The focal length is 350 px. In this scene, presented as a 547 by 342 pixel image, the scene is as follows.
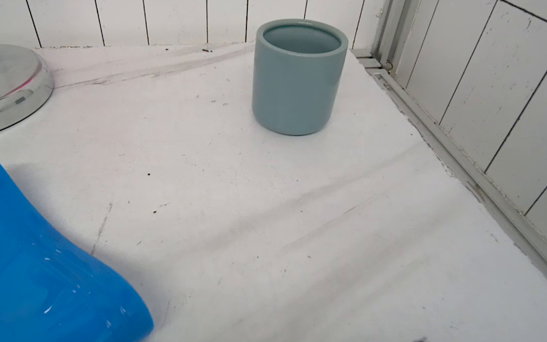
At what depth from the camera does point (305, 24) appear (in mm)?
322

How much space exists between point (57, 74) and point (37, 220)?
227 mm

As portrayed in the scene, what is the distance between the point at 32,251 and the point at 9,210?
0.118 feet

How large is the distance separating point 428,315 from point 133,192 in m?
0.205

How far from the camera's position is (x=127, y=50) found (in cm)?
42.6

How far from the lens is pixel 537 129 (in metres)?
0.321

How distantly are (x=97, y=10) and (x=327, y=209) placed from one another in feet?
1.186

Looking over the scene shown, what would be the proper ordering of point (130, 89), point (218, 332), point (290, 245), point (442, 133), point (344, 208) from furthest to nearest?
point (442, 133)
point (130, 89)
point (344, 208)
point (290, 245)
point (218, 332)

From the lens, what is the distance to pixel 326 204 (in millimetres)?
262

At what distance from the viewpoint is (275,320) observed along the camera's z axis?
19.2 cm

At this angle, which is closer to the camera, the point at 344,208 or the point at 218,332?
the point at 218,332

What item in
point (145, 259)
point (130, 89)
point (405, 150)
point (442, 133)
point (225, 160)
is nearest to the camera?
point (145, 259)

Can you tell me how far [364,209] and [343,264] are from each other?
0.052 m

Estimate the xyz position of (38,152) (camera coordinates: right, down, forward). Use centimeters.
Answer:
(-19.7, -1.4, 27.0)

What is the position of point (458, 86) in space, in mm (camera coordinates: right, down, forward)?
(200, -87, 405)

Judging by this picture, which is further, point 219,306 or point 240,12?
point 240,12

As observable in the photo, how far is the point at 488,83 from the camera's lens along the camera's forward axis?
0.368 m

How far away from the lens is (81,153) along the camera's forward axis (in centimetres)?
27.5

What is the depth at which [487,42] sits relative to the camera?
0.364 m

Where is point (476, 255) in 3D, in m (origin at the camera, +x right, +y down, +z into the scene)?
(0.131, 0.052, 0.244)

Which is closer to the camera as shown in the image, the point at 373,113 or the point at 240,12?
the point at 373,113

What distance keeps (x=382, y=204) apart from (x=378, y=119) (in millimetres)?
115

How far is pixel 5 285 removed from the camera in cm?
17.7
